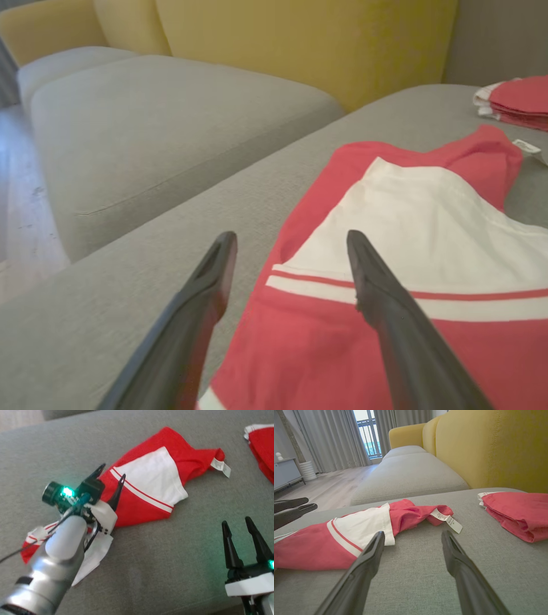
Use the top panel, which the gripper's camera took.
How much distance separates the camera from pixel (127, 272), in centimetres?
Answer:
21.4 centimetres
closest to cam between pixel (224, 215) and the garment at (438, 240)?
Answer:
The garment at (438, 240)
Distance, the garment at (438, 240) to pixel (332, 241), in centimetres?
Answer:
5.9 centimetres
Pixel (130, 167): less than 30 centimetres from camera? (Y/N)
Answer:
N
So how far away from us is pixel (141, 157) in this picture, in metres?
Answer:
0.429 metres
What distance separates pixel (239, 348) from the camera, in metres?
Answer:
0.133 metres
